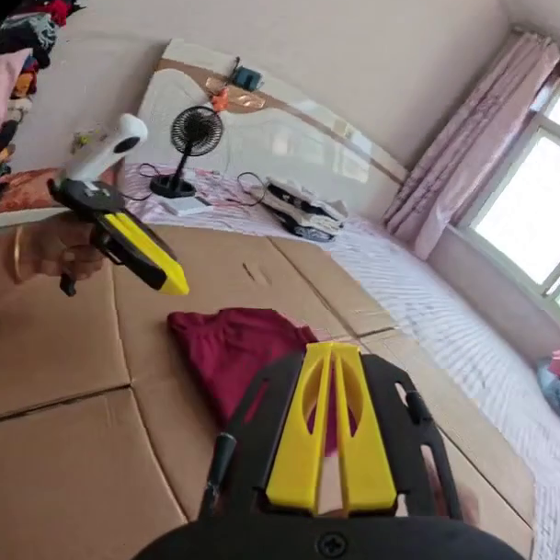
Q1. Which one is less deep in the scene, the spot at [376, 241] or the spot at [391, 263]?
A1. The spot at [391, 263]

Q2. distance from camera to the spot at [322, 127] in centimetres? Roughly is fine. Don't use digits.
A2. One hundred sixty centimetres

Q3. Please determine whether the spot at [167, 442] is closer to the camera than the spot at [188, 217]. Yes or no?
A3. Yes

Q4. Give me the depth of the spot at [548, 484]. Use centimetres. Roughly is fine. Don't use digits.
A4. Thirty-seven centimetres

Q5. what depth is the spot at [315, 257] at
Use centimetres. Roughly is fine. Don't use digits.
A5. One hundred two centimetres

Q6. In three-dimensional space, how far apart are the spot at [548, 484] and the spot at [322, 127] in centimetres? Roughly is fine. Don't use digits.
A6. Two hundred eighteen centimetres

Q7. If you measured straight from the spot at [376, 241] to the spot at [167, 442] with a ruler, what would you get in centimetres? Roughly is fine. Don't use digits.
A7. One hundred eighty-one centimetres

